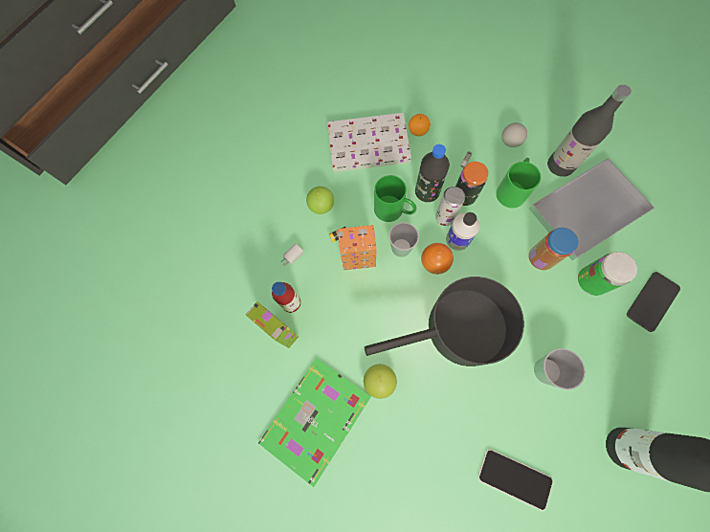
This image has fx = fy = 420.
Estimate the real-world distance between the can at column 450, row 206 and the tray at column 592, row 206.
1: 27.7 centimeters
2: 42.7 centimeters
2
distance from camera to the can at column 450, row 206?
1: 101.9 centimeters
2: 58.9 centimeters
1
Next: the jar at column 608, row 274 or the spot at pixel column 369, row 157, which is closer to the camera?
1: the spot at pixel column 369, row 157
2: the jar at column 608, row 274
2
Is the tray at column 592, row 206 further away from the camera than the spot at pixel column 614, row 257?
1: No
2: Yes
2
